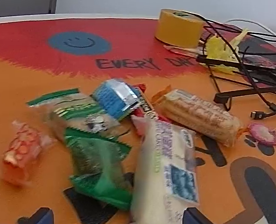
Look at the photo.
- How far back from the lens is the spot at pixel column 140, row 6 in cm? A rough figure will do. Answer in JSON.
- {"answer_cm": 125}
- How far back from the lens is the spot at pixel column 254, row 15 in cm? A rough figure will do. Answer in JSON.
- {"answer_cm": 83}
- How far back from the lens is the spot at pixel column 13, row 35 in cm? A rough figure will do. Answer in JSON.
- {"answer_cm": 44}
